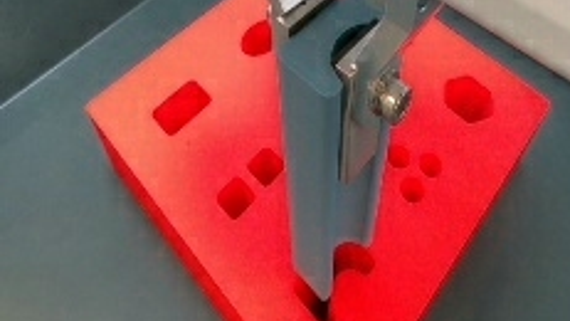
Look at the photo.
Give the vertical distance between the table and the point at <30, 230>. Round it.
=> 0.00 metres.
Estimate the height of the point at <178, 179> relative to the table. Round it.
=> 0.05 metres.
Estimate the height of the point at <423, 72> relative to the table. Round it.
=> 0.05 metres.
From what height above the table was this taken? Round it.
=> 0.24 metres.
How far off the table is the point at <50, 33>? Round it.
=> 0.02 metres.
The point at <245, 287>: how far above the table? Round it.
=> 0.05 metres.
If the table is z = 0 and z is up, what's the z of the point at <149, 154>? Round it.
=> 0.05 metres.
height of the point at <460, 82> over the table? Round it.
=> 0.05 metres.
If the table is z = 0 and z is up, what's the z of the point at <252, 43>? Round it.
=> 0.04 metres.
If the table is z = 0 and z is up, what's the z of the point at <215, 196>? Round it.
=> 0.05 metres.
